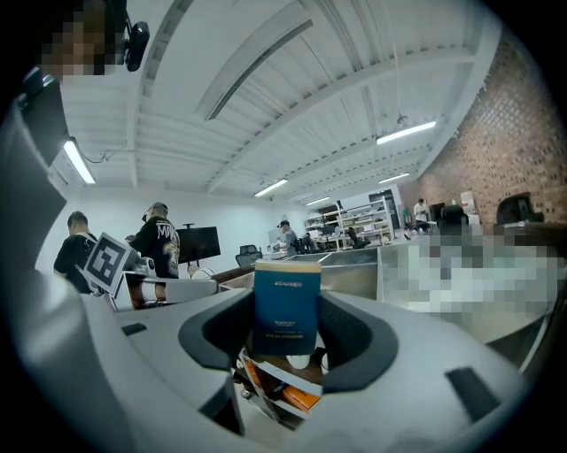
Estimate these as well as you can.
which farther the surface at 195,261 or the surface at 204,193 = the surface at 204,193
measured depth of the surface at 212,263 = 3.06 metres
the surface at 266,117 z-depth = 1.60 metres
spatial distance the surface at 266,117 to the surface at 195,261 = 3.18 metres
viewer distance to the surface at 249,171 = 3.05 metres
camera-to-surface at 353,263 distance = 0.52 metres
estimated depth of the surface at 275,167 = 3.14 metres
